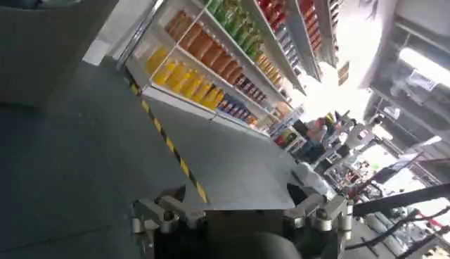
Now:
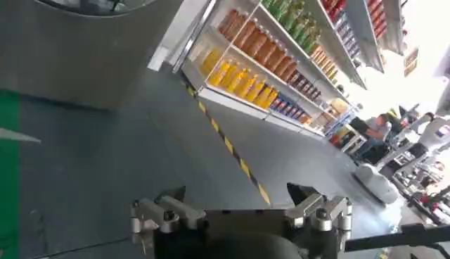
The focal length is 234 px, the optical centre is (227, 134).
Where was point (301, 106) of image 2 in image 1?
[248, 108]
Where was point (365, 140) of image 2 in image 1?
[305, 141]
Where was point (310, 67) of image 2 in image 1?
[255, 72]
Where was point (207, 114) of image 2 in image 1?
[150, 113]
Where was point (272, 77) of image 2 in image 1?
[219, 79]
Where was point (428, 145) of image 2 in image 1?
[351, 146]
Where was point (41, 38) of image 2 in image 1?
out of view
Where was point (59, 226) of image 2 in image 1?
out of view
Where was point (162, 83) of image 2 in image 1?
[102, 79]
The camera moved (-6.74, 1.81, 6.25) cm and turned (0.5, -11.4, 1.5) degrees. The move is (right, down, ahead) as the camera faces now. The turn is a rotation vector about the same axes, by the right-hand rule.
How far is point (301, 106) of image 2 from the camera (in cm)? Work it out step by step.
Same point in image 1: (248, 108)
Lens distortion: small
Corrected for the turn = (248, 108) rotated by (-0.5, 11.4, -1.5) degrees = (296, 108)
Disparity in x = 296 - 301 = -5 px, too small to triangulate
Estimated depth ≈ 318.1 cm
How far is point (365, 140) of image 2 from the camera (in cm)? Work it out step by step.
Same point in image 1: (305, 141)
Lens distortion: small
Corrected for the turn = (305, 141) rotated by (-0.5, 11.4, -1.5) degrees = (361, 141)
Disparity in x = 361 - 365 = -4 px, too small to triangulate
Estimated depth ≈ 487.0 cm
